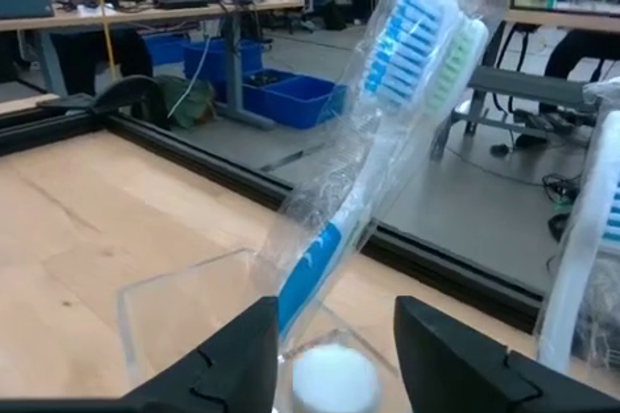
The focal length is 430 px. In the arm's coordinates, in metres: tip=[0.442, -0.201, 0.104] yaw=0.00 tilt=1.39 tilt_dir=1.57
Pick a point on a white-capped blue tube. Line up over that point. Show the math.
White-capped blue tube: pixel (333, 409)
Going straight down, the gripper lands: below the image
Gap right in the image ≈ -0.002 m
Gap up in the image ≈ -0.025 m, after correcting for the viewing angle (in raw pixels, the point is above the landing spot)
Image right, in the arm's axes = (cos(yaw), sin(yaw)) = (cos(0.00), sin(0.00)) = (1.000, 0.000)
Image up, in the arm's axes = (-sin(yaw), cos(yaw)) = (0.000, 1.000)
Move = gap right * image right + gap up * image up = -0.002 * (1.000, 0.000) + (-0.025) * (0.000, 1.000) = (-0.002, -0.025) m
New position = tip + move = (0.442, -0.201) + (-0.002, -0.025) = (0.440, -0.226) m
Length of the move = sqrt((-0.002)^2 + (-0.025)^2) = 0.025 m
Already lined up (within 0.02 m)? 0.025 >= 0.02, so no
